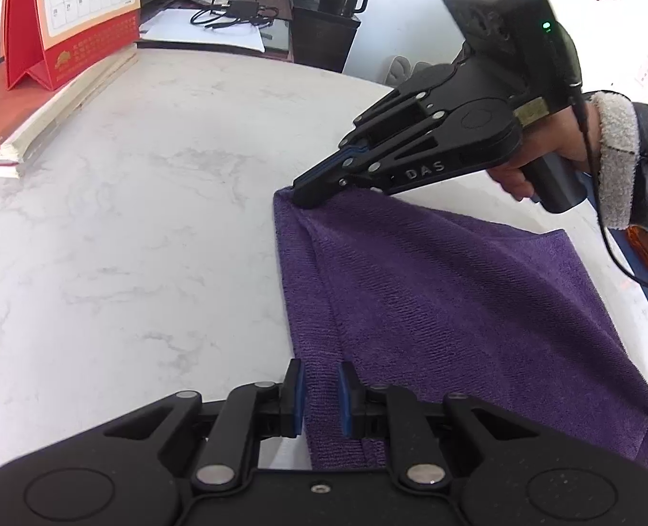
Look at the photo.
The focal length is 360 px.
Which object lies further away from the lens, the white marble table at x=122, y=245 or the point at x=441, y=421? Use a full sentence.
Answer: For the white marble table at x=122, y=245 versus the point at x=441, y=421, the deeper object is the white marble table at x=122, y=245.
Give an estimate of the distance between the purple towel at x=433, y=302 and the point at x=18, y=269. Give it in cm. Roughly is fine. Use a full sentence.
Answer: As the crow flies, the purple towel at x=433, y=302 to the point at x=18, y=269 is 27 centimetres.
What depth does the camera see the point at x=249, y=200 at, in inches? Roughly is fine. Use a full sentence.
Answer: In this image, the depth of the point at x=249, y=200 is roughly 10 inches.
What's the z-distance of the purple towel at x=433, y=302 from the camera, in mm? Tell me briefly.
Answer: The purple towel at x=433, y=302 sits 221 millimetres from the camera.
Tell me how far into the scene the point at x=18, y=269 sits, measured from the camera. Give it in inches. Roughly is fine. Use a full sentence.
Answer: From the viewpoint of this photo, the point at x=18, y=269 is 6 inches away.
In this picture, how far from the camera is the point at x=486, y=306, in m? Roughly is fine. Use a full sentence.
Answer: The z-distance from the camera to the point at x=486, y=306 is 0.23 metres.
